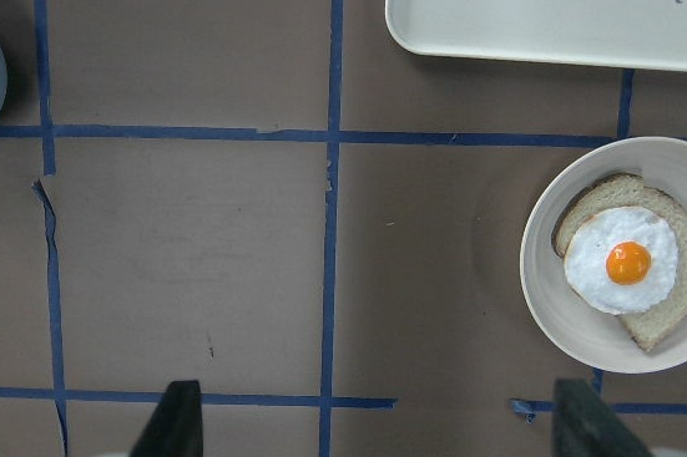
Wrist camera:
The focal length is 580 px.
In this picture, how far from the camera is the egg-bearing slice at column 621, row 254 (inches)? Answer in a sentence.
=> Measured from the camera, the egg-bearing slice at column 621, row 254 is 18.3 inches away.
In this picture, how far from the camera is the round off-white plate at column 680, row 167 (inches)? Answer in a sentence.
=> Measured from the camera, the round off-white plate at column 680, row 167 is 18.6 inches away.
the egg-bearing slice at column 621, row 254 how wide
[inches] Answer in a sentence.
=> Width-wise, the egg-bearing slice at column 621, row 254 comes in at 3.6 inches.
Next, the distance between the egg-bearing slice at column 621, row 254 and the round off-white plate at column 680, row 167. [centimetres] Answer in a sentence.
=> From the egg-bearing slice at column 621, row 254 to the round off-white plate at column 680, row 167 it is 8.8 centimetres.
